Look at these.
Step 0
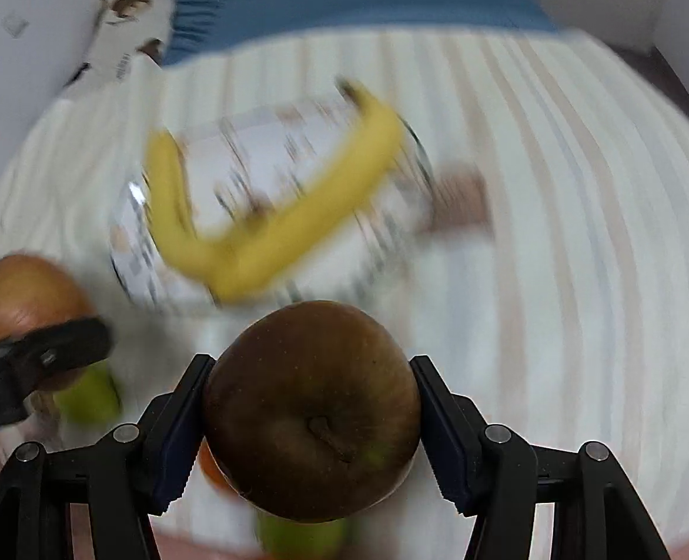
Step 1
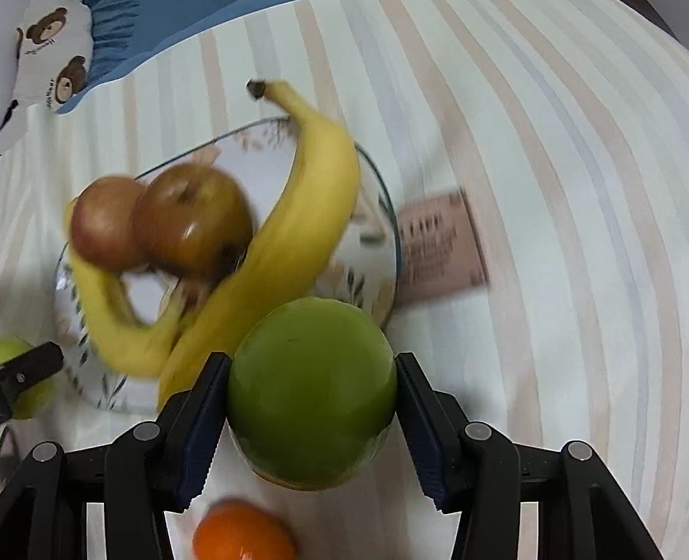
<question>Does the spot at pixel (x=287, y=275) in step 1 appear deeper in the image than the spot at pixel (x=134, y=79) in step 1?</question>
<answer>no</answer>
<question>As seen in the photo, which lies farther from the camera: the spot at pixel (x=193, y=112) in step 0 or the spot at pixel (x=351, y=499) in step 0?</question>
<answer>the spot at pixel (x=193, y=112) in step 0</answer>
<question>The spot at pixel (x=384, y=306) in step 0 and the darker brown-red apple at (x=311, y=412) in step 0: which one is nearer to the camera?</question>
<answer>the darker brown-red apple at (x=311, y=412) in step 0</answer>
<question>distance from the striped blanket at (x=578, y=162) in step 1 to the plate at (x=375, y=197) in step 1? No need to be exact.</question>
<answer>103 mm</answer>
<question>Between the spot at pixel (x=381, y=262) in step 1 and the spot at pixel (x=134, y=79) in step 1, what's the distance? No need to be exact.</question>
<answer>255 mm</answer>
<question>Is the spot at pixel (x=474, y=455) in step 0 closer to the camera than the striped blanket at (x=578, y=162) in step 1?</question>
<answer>yes</answer>
